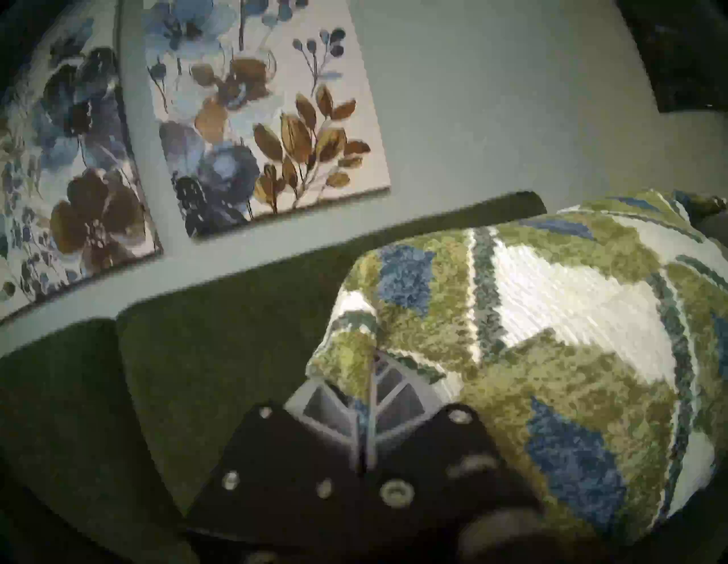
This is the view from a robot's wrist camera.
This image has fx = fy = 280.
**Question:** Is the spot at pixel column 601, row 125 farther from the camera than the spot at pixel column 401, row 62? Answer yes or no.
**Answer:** Yes

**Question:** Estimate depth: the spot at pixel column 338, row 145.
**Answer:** 0.790 metres

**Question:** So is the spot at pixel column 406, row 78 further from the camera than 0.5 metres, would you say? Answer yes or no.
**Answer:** Yes

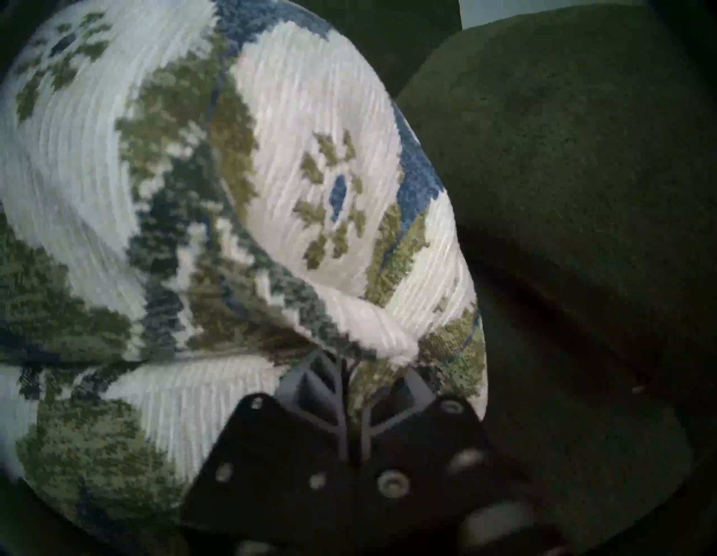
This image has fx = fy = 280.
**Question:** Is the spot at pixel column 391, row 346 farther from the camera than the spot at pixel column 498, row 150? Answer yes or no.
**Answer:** No

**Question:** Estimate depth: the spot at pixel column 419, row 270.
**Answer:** 0.101 metres

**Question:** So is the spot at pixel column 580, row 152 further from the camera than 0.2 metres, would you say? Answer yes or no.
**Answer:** No

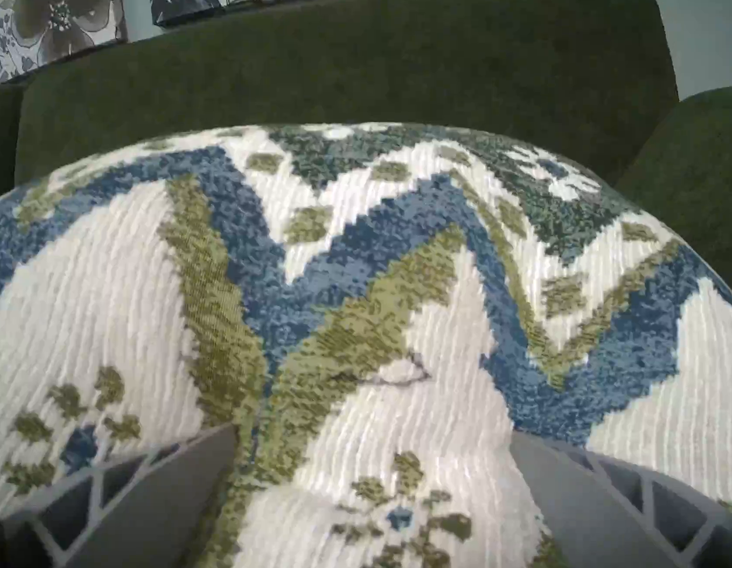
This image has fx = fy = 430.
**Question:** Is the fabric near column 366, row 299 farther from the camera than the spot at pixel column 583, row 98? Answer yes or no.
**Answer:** No

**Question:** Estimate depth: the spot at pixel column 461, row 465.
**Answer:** 0.092 metres

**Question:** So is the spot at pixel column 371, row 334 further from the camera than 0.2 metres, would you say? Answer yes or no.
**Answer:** No

